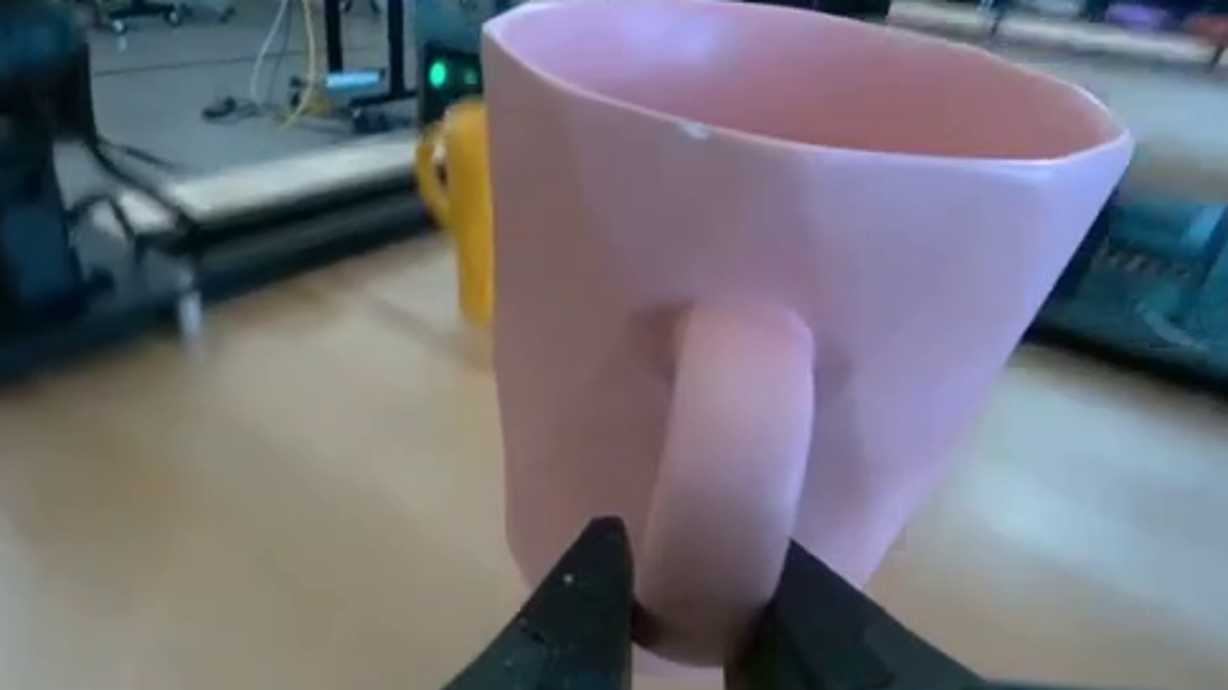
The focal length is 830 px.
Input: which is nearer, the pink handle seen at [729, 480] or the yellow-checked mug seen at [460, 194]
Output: The pink handle
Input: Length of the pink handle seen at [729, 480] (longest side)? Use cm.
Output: 3.9 centimeters
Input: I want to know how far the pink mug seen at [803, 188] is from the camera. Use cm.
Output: 8.6 centimeters
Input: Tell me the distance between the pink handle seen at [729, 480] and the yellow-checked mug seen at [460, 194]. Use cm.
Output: 34.3 centimeters
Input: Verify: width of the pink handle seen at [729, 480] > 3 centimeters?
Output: No
